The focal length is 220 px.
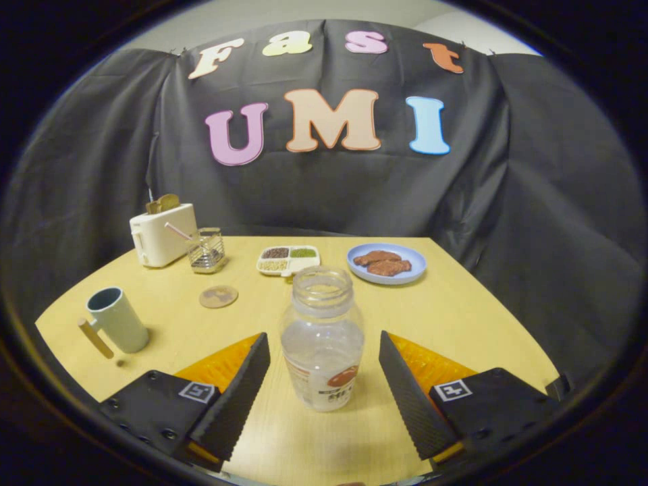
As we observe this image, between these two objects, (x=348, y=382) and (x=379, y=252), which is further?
(x=379, y=252)

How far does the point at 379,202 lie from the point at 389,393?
0.73m

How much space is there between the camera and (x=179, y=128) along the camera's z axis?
0.78m

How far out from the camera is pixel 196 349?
0.26 m

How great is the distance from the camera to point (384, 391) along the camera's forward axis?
0.19 metres

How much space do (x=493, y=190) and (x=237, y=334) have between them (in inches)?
38.00

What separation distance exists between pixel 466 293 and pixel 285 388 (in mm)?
375

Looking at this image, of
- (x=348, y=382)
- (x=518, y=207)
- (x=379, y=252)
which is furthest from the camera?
(x=518, y=207)

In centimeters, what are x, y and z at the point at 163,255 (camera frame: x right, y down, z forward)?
(-46.3, 3.6, 51.8)

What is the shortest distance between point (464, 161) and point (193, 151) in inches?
45.87

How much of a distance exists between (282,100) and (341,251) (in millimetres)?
718

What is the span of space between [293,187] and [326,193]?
0.13 meters

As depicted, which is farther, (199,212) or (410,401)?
(199,212)

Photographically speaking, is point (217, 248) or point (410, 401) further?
point (217, 248)

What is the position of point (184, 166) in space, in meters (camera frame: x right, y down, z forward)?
(-0.681, -0.435, 0.865)

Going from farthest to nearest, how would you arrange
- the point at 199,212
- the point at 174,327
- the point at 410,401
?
the point at 199,212
the point at 174,327
the point at 410,401

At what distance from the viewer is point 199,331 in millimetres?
302

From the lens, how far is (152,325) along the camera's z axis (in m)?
0.30

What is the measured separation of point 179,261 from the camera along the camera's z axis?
1.865ft

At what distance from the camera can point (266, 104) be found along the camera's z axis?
27.76 inches

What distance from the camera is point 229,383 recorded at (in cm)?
7.4

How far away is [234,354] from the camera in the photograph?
0.10 m

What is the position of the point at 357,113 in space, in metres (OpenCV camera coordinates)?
(0.118, -0.555, 0.683)
